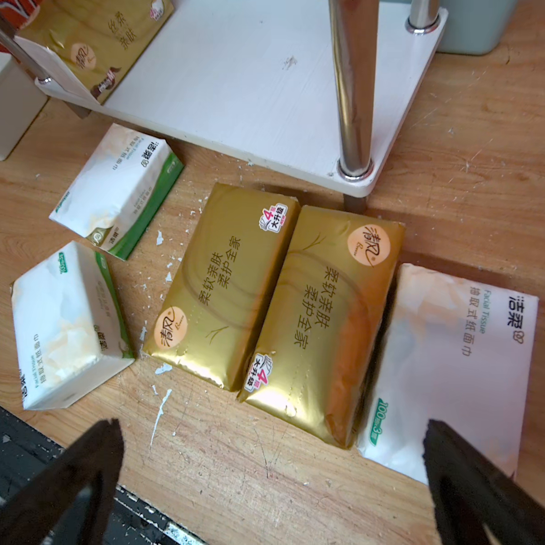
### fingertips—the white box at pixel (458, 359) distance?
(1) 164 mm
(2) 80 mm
1

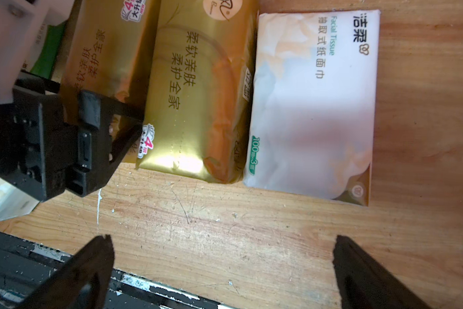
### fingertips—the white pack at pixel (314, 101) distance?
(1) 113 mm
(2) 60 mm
1

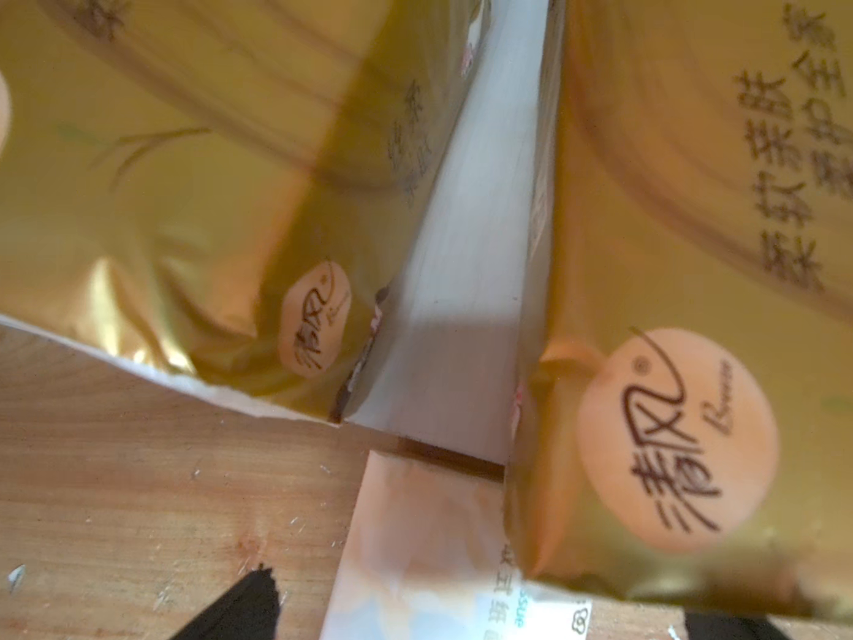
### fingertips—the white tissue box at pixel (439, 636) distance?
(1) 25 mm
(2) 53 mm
2

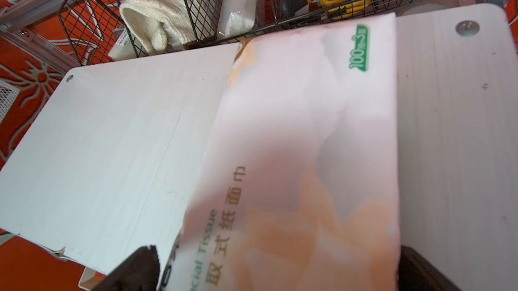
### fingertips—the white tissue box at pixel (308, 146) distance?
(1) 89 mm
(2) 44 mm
2

